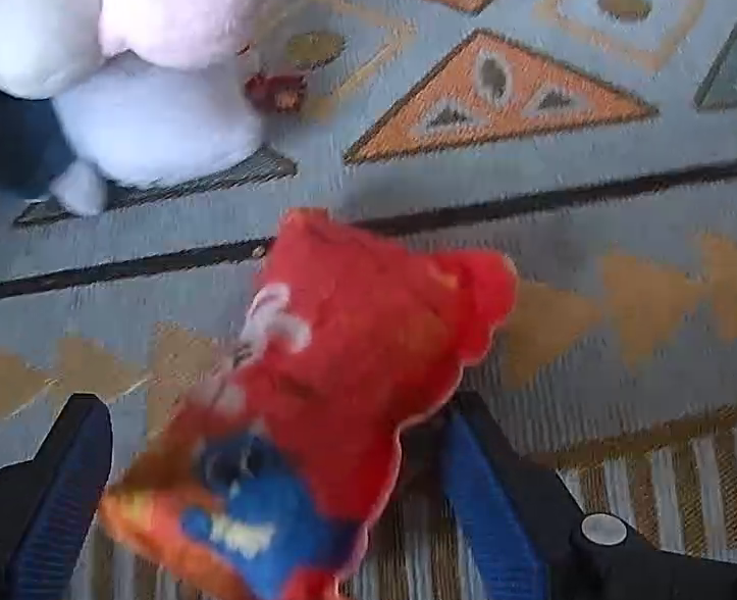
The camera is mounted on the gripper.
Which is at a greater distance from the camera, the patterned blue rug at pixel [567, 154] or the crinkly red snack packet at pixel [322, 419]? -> patterned blue rug
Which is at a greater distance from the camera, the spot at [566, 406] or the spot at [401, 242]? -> spot at [401, 242]
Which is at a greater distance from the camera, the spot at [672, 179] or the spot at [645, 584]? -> spot at [672, 179]
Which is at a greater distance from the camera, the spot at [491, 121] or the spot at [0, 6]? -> spot at [491, 121]
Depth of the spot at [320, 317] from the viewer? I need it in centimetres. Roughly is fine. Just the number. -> 12
